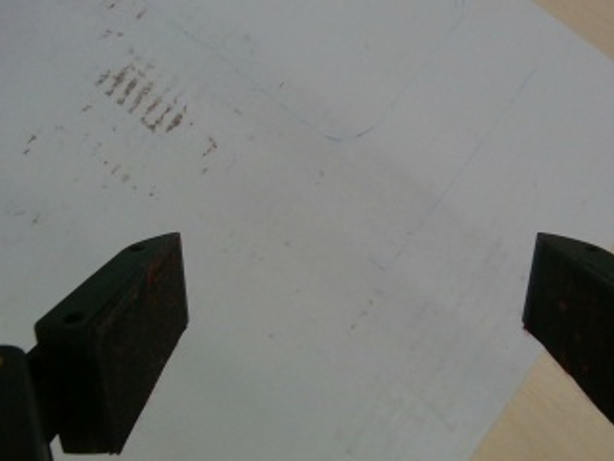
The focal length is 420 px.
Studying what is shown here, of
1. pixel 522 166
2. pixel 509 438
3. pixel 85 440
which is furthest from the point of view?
pixel 522 166

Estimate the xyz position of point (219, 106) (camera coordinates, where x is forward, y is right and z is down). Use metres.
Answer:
(0.306, -0.064, -0.091)

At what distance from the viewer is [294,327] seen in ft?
0.911

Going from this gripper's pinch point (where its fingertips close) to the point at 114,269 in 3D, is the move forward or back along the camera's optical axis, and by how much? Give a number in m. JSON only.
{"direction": "back", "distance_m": 0.033}

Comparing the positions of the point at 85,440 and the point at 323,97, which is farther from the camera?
the point at 323,97

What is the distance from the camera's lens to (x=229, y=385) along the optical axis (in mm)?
270

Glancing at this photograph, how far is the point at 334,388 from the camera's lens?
10.67 inches

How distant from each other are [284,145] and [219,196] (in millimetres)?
60

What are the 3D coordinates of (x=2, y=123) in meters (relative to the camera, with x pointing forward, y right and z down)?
(0.301, -0.217, -0.076)

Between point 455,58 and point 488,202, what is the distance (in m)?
0.115

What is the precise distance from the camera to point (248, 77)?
311 millimetres

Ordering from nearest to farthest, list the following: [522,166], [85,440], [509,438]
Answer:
[85,440] < [509,438] < [522,166]

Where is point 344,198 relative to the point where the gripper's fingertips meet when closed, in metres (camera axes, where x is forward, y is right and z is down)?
(0.182, 0.015, -0.029)

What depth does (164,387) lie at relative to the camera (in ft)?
0.884

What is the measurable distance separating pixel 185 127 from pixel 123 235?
87mm

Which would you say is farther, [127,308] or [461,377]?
[461,377]

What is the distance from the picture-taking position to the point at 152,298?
0.080 metres

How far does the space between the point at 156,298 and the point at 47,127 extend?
0.927 feet

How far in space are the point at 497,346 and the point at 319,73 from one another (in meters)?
0.232

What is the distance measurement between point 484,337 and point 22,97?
1.210 ft

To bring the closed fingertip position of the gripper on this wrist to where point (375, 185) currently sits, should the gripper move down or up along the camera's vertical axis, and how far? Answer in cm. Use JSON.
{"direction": "up", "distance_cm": 3.9}

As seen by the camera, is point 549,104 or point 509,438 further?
point 549,104

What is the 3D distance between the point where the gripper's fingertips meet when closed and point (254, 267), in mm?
180

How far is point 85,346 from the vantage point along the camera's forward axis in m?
0.063

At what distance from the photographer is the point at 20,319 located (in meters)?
0.276

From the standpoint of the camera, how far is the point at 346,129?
0.304 meters

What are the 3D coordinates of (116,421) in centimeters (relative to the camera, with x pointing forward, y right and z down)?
(6.8, -3.1, 3.1)
